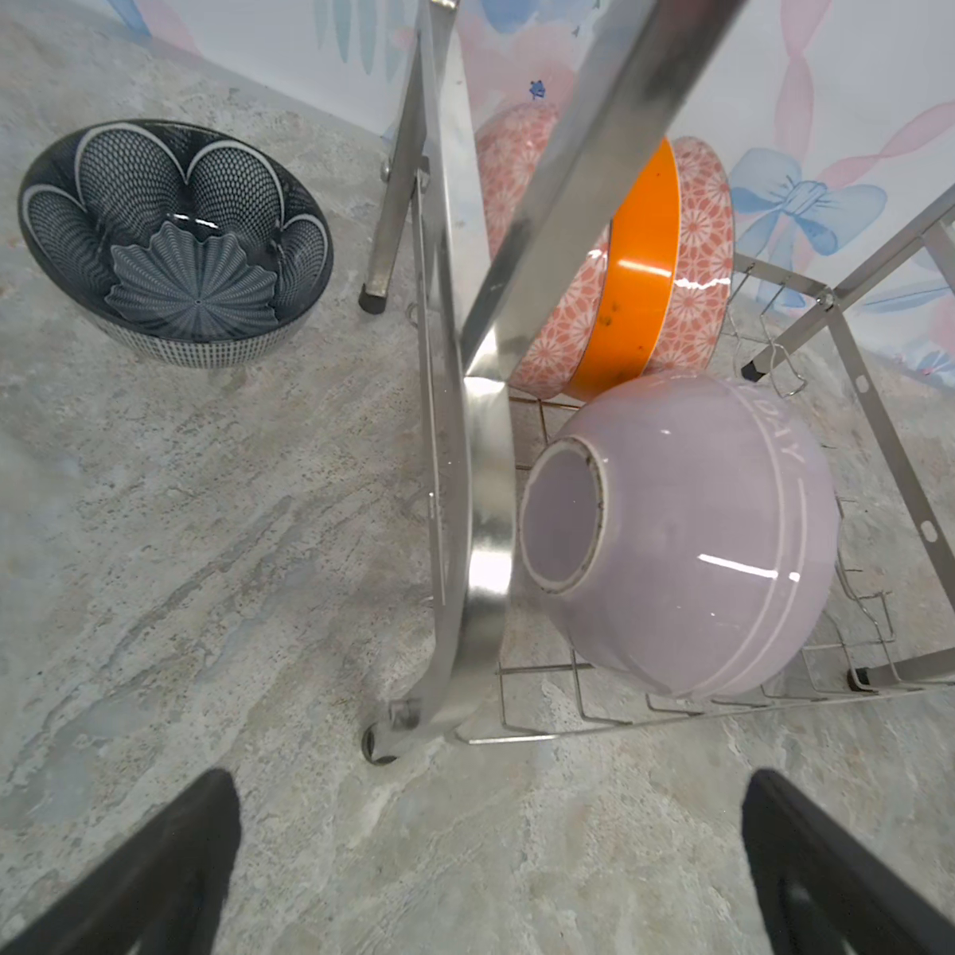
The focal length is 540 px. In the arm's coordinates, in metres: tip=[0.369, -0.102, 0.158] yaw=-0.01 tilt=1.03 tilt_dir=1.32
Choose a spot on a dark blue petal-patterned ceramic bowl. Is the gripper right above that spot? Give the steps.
Dark blue petal-patterned ceramic bowl: pixel (175, 240)
Where the gripper would land: (356, 810)
Error right in the image ≈ -0.120 m
Error up in the image ≈ 0.230 m
Image right, in the arm's axes = (cos(yaw), sin(yaw)) = (cos(-0.01), sin(-0.01)) = (1.000, -0.010)
Image up, in the arm's axes = (-sin(yaw), cos(yaw)) = (0.010, 1.000)
Move = error right × image right + error up × image up = -0.120 × (1.000, -0.010) + 0.230 × (0.010, 1.000) = (-0.118, 0.231) m
Goal = tip + move = (0.369, -0.102) + (-0.118, 0.231) = (0.251, 0.129) m
Length of the move = √((-0.118)² + 0.231²) = 0.259 m
Lined up (within 0.02 m)? 0.259 ≥ 0.02, so no
